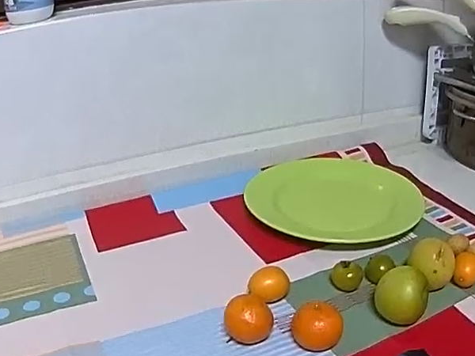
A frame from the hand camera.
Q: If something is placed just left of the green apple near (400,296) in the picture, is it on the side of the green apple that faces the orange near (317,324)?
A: Yes.
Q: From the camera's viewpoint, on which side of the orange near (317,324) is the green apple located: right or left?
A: Right.
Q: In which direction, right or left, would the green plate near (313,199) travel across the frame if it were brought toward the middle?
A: Left.
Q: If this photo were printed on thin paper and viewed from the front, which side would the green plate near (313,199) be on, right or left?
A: Right.
